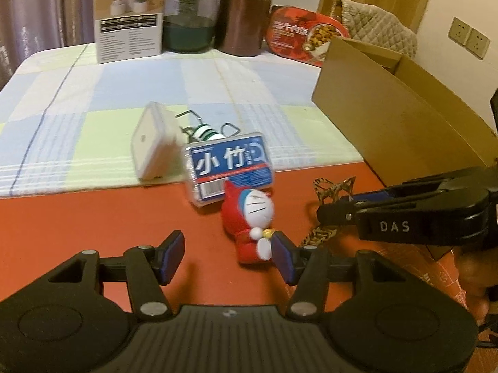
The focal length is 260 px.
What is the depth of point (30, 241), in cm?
18.0
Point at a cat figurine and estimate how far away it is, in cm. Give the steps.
Pixel: (246, 210)
Edge pixels: (245, 264), (248, 187)
Size in pixels = √((248 − 245)² + (264 − 187)²) = 77 px
Physical size ≈ 6.3 cm
Depth = focal length × physical size ÷ size in pixels = 260 × 6.3 ÷ 77 = 21.3 cm
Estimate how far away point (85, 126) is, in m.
0.294
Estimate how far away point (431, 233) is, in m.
0.097
